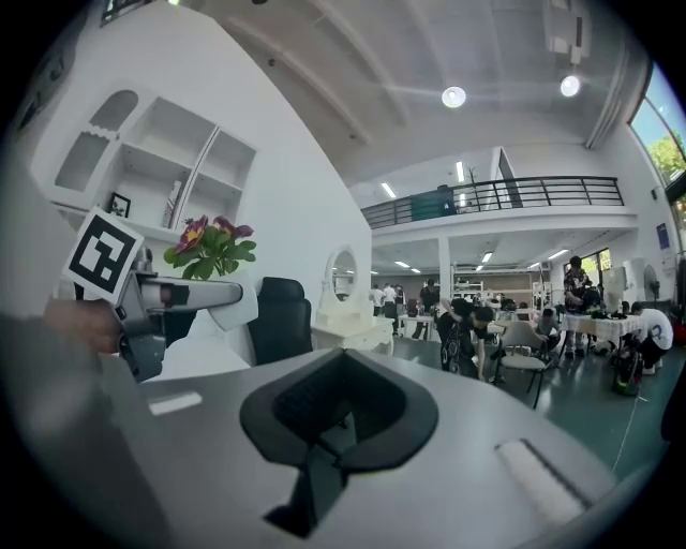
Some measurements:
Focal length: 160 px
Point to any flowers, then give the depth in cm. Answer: 209,243, 17 centimeters
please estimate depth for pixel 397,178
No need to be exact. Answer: About 419 centimeters
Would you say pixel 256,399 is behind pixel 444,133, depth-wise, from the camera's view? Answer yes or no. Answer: No
